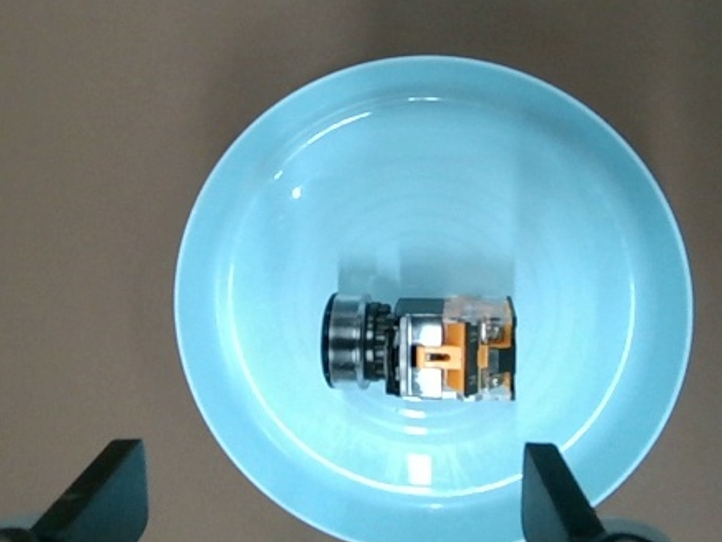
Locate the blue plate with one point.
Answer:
(253, 197)

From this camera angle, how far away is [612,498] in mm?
256

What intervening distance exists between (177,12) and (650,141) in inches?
7.23

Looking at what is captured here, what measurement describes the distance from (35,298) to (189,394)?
0.077m

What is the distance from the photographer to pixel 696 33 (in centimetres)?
21.9

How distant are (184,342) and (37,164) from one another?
9.8cm

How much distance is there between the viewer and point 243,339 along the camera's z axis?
0.251 metres

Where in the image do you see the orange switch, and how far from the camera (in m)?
[418, 349], 0.215 m

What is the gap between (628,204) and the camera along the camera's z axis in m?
0.221

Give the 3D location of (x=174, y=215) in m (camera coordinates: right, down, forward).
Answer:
(-0.075, -0.022, 0.257)

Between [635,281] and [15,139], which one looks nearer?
[635,281]

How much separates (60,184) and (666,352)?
24.2cm

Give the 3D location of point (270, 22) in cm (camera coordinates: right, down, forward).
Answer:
(-3.4, -9.4, 23.8)

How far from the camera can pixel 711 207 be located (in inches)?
9.03

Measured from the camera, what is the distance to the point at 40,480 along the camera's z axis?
289mm

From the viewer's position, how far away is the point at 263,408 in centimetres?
25.6

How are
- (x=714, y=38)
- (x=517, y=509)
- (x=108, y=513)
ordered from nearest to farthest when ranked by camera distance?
(x=108, y=513)
(x=714, y=38)
(x=517, y=509)

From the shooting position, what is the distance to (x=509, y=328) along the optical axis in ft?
0.694

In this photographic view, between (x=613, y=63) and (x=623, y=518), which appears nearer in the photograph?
(x=613, y=63)
